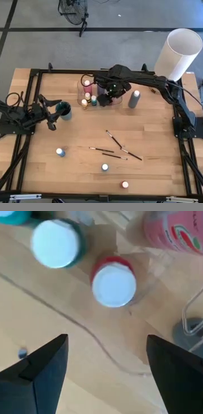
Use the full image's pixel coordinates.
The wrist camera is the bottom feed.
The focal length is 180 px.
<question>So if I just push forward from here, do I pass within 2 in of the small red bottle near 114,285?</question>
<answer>Yep</answer>
